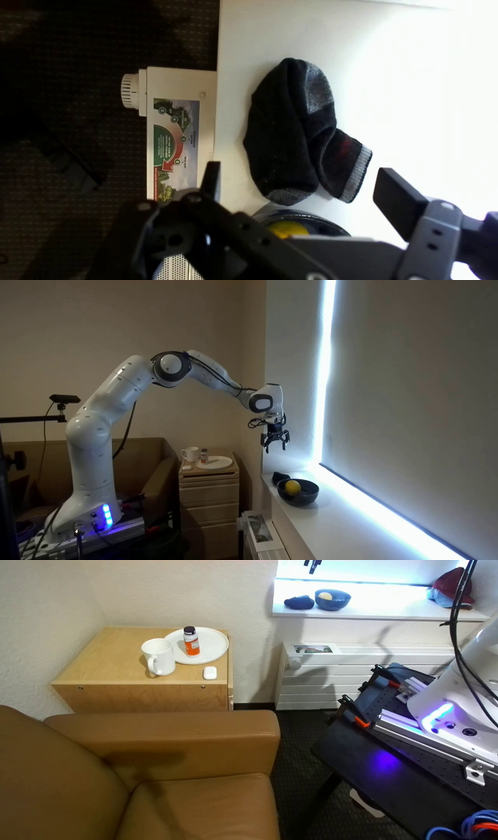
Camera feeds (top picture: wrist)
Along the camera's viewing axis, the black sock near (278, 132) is 311 millimetres out.
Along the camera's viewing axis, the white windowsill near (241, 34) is 303 millimetres out.
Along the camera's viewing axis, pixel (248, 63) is 310 millimetres out.
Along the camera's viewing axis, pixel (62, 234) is 1144 millimetres out.
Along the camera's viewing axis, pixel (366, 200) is 359 millimetres out.
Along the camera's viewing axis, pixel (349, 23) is 311 millimetres out.
